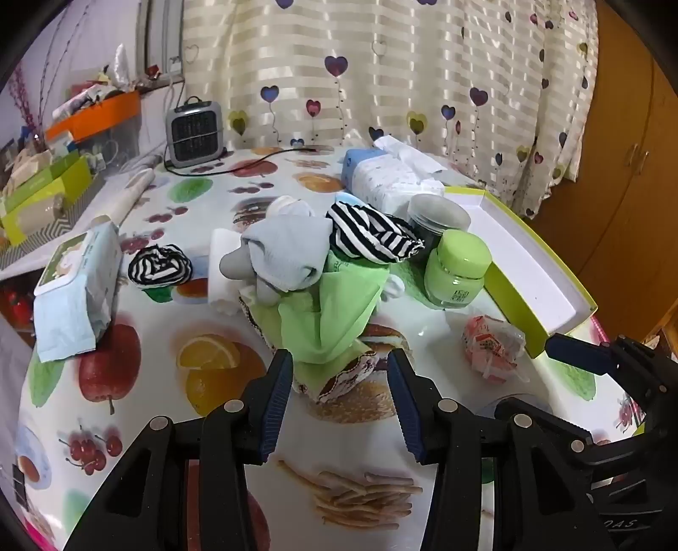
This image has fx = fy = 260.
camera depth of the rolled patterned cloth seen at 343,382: 0.156 metres.
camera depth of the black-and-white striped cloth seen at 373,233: 0.194 metres.
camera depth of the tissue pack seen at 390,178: 0.280 metres.
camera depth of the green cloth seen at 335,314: 0.144 metres.
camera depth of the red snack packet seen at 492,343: 0.179 metres.
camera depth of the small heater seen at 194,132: 0.387 metres.
